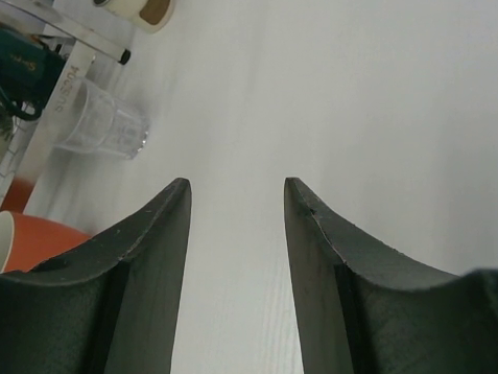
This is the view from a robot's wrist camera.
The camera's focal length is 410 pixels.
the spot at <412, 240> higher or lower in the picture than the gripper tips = lower
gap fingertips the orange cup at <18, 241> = 349 mm
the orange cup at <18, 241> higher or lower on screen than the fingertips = lower
